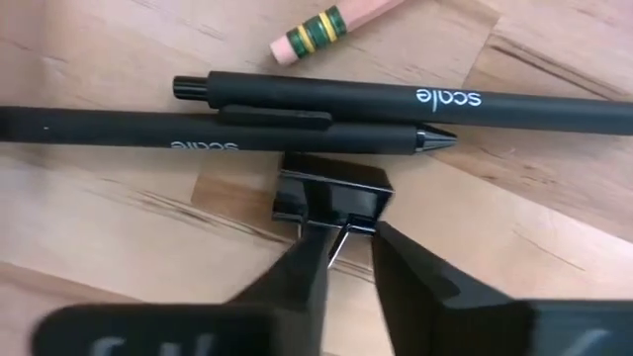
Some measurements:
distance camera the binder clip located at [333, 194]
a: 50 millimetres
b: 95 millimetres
b

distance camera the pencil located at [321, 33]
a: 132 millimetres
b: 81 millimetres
b

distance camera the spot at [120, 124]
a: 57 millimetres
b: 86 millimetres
b

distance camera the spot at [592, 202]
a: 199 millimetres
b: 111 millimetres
b

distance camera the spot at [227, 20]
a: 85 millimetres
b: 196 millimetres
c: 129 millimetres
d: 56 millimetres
a

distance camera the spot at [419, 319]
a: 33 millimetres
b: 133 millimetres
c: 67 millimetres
c

